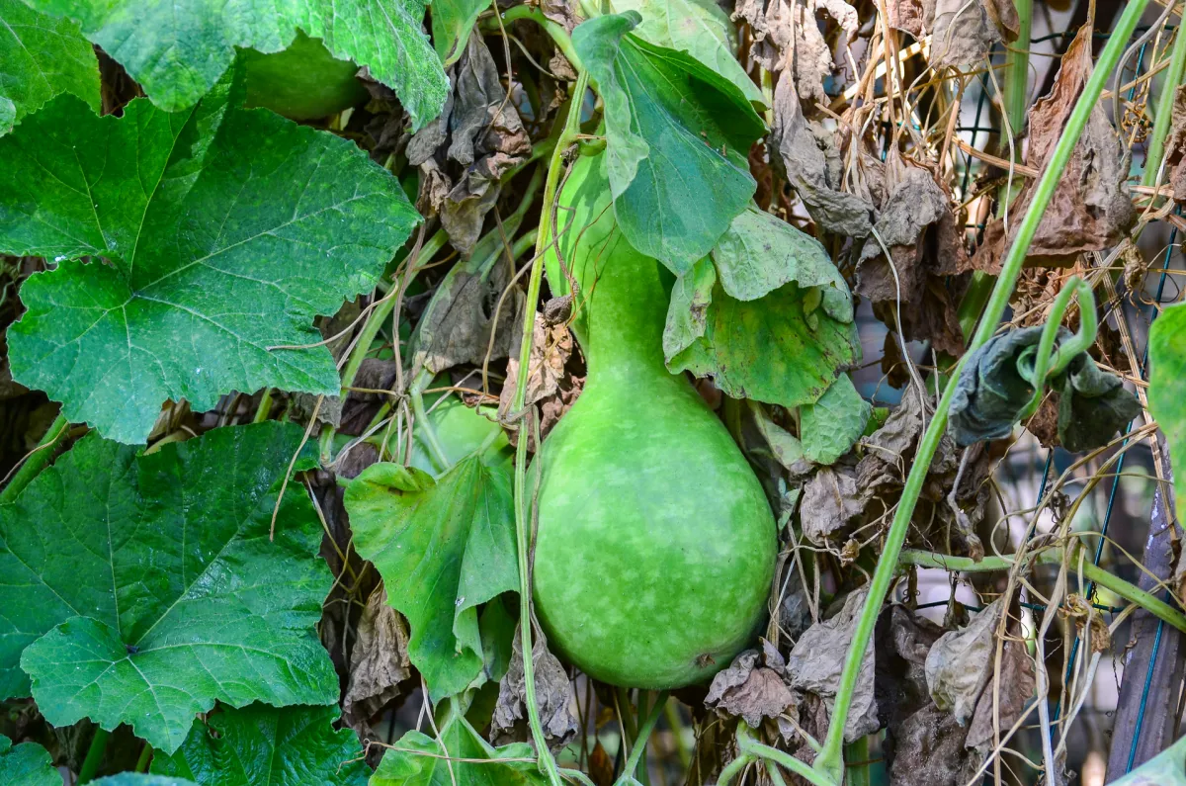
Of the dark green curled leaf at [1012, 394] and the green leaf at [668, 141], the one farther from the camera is the green leaf.
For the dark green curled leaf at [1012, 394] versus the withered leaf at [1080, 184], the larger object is the withered leaf.
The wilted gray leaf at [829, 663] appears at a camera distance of 94.3 centimeters.
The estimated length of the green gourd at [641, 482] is 31.7 centimeters.
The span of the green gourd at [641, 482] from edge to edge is 12.3 centimeters.
